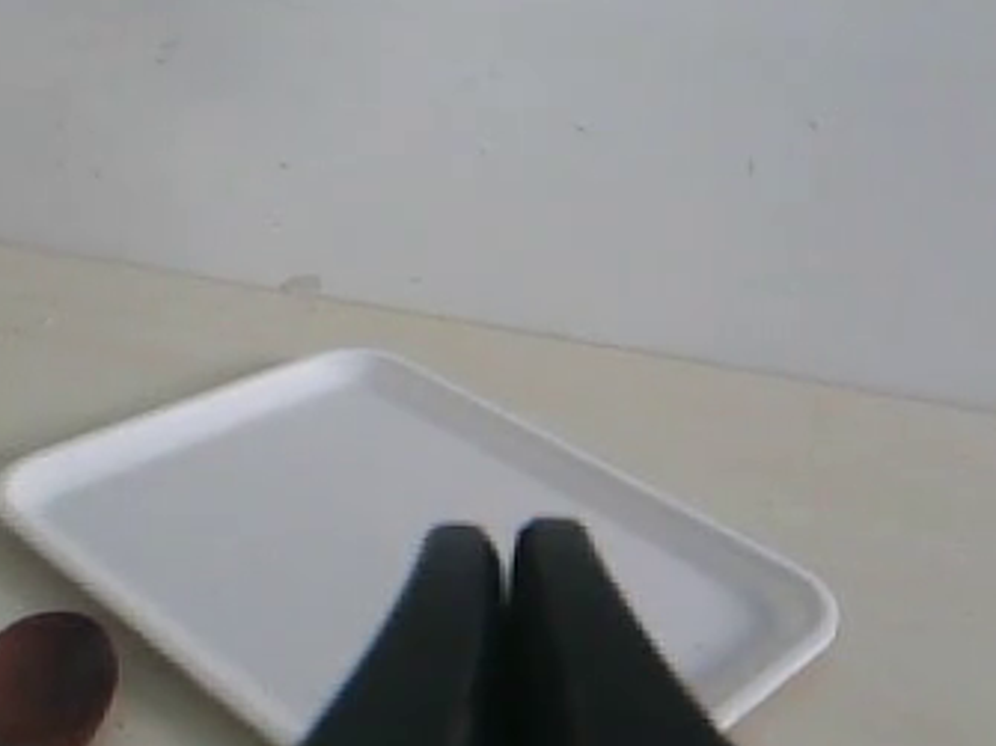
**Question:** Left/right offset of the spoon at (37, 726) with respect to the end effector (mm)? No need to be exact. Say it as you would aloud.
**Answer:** Left: one hundred thirty-two millimetres

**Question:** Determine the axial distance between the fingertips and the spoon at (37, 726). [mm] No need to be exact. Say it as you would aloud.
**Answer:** Two hundred forty-two millimetres

